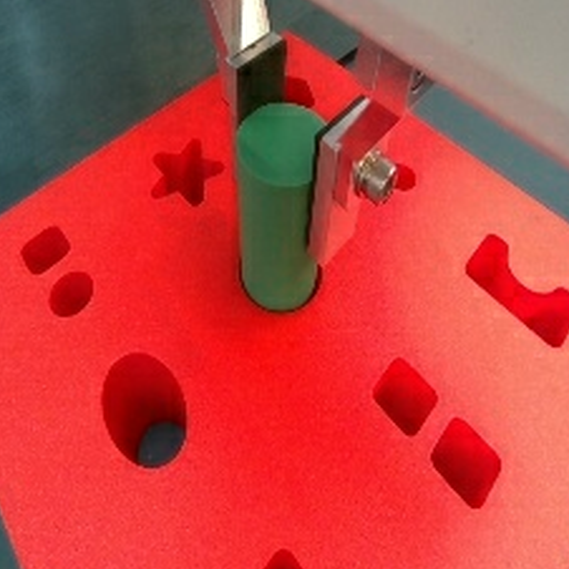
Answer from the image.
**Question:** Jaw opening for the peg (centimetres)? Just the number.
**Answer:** 2.4

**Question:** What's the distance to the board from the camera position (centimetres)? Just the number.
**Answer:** 16.3

